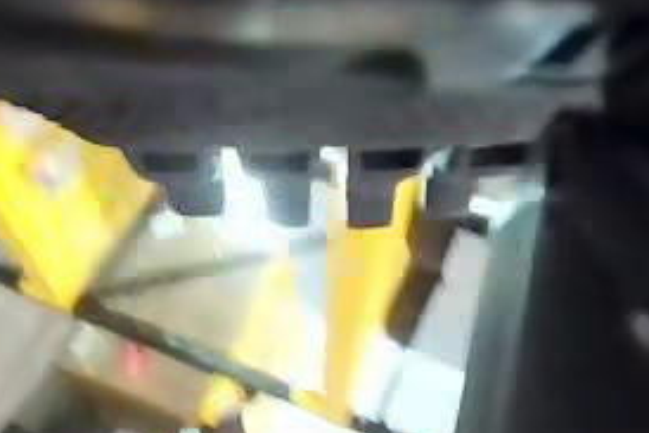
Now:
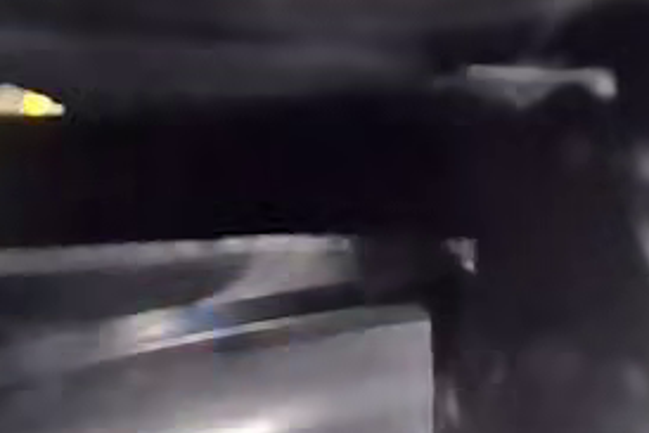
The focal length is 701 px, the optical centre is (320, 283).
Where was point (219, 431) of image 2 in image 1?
out of view
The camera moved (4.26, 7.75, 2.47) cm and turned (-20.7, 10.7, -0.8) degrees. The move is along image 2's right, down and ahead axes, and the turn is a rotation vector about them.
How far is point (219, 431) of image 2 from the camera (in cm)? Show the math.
Match in image 1: out of view, so can't triangulate
Estimated depth ≈ 11.2 cm
